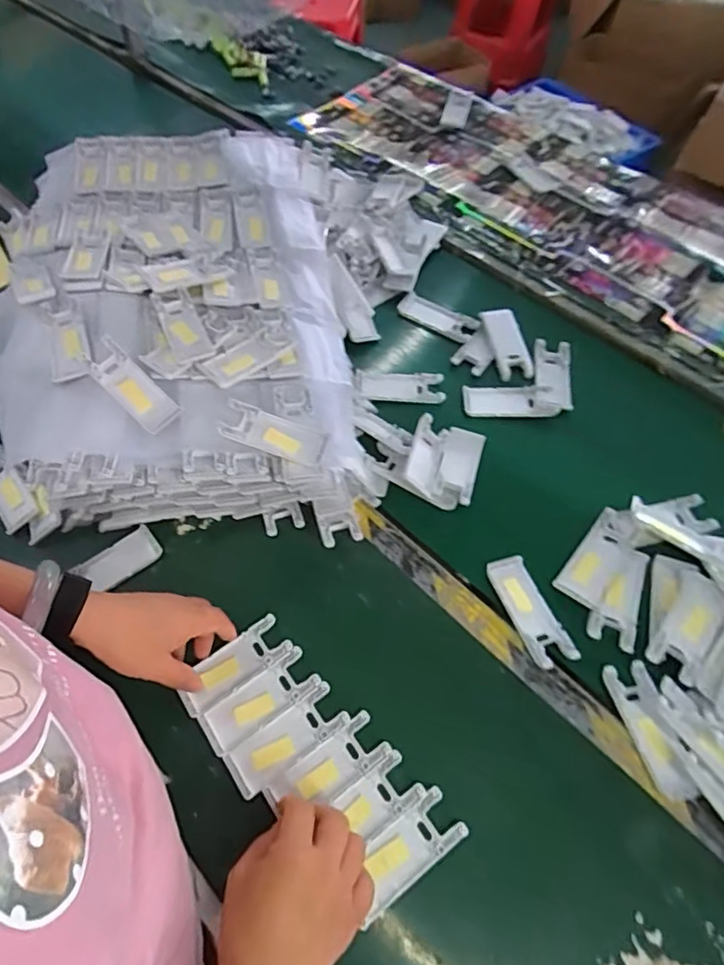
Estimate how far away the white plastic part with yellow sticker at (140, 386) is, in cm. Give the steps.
Opposite edges: (102, 343), (176, 418)
Physical span ≈ 10.2 cm
Apparent span = √((176 - 102)² + (418 - 343)²) = 105 px
Focal length ≈ 560 px
Distance from the camera = focal length · physical span / apparent span = 560 · 10.2 / 105 = 54.4 cm
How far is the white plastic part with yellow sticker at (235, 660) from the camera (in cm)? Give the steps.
Opposite edges: (179, 694), (275, 622)
Physical span ≈ 11.1 cm
Apparent span = √((275 - 179)² + (694 - 622)²) = 120 px
Distance from the camera = focal length · physical span / apparent span = 560 · 11.1 / 120 = 51.8 cm
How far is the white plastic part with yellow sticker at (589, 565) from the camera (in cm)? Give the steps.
Opposite edges: (626, 513), (571, 598)
Physical span ≈ 10.2 cm
Apparent span = √((626 - 571)² + (598 - 513)²) = 101 px
Distance from the camera = focal length · physical span / apparent span = 560 · 10.2 / 101 = 56.6 cm
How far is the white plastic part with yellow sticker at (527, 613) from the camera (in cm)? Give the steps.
Opposite edges: (490, 562), (553, 666)
Physical span ≈ 11.6 cm
Apparent span = √((553 - 490)² + (666 - 562)²) = 122 px
Distance from the camera = focal length · physical span / apparent span = 560 · 11.6 / 122 = 53.2 cm
